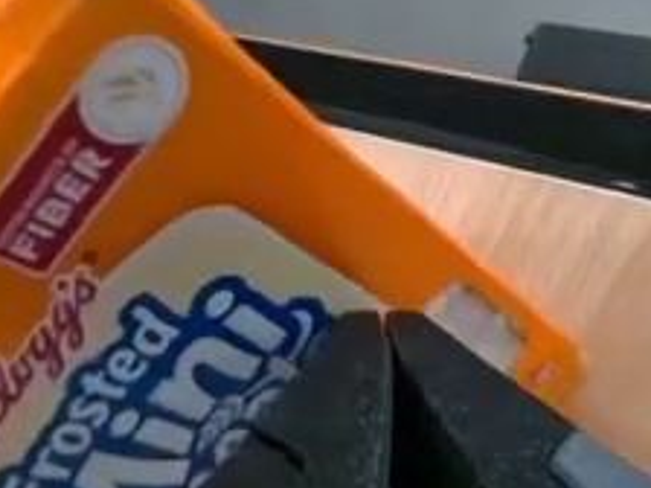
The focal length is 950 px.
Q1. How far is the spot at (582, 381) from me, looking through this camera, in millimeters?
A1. About 163 mm from the camera.

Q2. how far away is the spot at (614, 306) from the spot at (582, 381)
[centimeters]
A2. 1.5 cm

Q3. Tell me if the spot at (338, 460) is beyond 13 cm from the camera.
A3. No.

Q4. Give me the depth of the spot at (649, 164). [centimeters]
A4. Around 13.6 cm.

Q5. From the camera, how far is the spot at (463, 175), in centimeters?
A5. Close to 18.9 cm.

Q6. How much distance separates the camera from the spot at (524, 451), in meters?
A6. Around 0.073 m.

